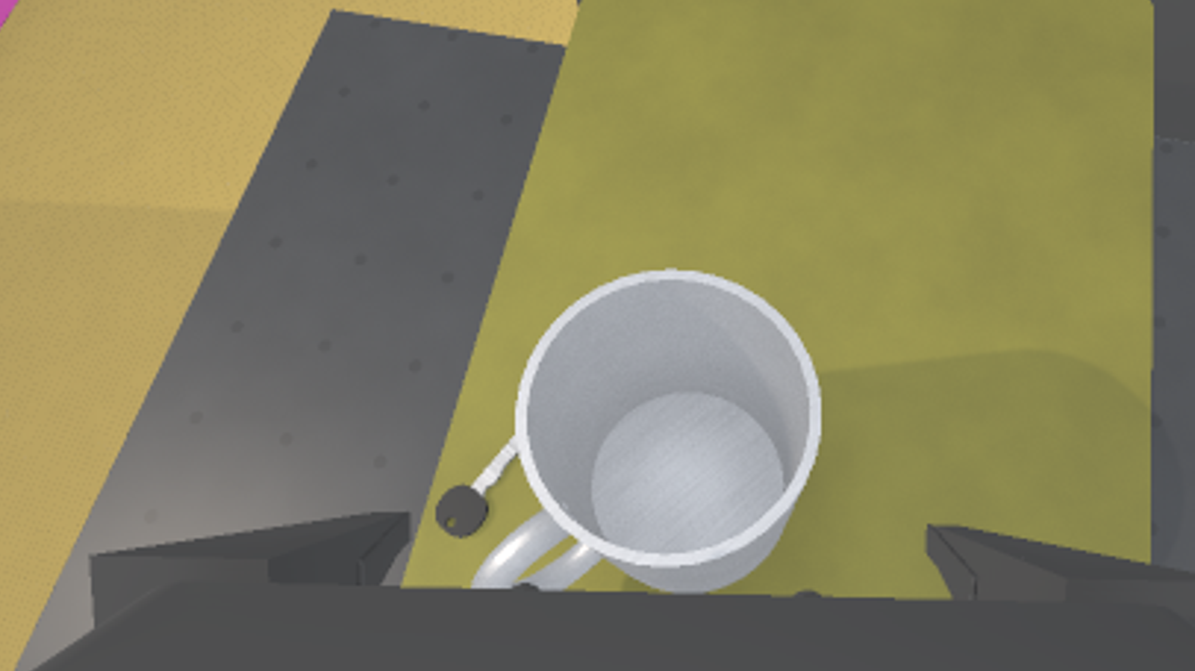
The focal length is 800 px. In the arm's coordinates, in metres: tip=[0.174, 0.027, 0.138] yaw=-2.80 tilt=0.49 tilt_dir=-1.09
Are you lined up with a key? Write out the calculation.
Key: at (472, 498)
Spot straight below the gripper: (681, 555)
Error right in the image ≈ -0.089 m
Error up in the image ≈ 0.031 m
Image right, in the arm's axes = (cos(yaw), sin(yaw)) = (cos(-2.80), sin(-2.80)) = (-0.942, -0.335)
Image up, in the arm's axes = (-sin(yaw), cos(yaw)) = (0.335, -0.942)
Move = error right × image right + error up × image up = -0.089 × (-0.942, -0.335) + 0.031 × (0.335, -0.942) = (0.094, 0.001) m
Target = tip + move = (0.174, 0.027) + (0.094, 0.001) = (0.268, 0.028) m
Length of the move = √(0.094² + 0.001²) = 0.094 m
Lined up (within 0.02 m)? 0.094 ≥ 0.02, so no
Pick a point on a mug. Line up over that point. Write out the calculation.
Mug: at (660, 434)
Spot straight below the gripper: (681, 555)
Error right in the image ≈ -0.016 m
Error up in the image ≈ 0.058 m
Image right, in the arm's axes = (cos(yaw), sin(yaw)) = (cos(-2.80), sin(-2.80)) = (-0.942, -0.335)
Image up, in the arm's axes = (-sin(yaw), cos(yaw)) = (0.335, -0.942)
Move = error right × image right + error up × image up = -0.016 × (-0.942, -0.335) + 0.058 × (0.335, -0.942) = (0.035, -0.049) m
Target = tip + move = (0.174, 0.027) + (0.035, -0.049) = (0.209, -0.022) m
Length of the move = √(0.035² + (-0.049)²) = 0.060 m
Lined up before the move (within 0.02 m)? 0.060 ≥ 0.02, so no
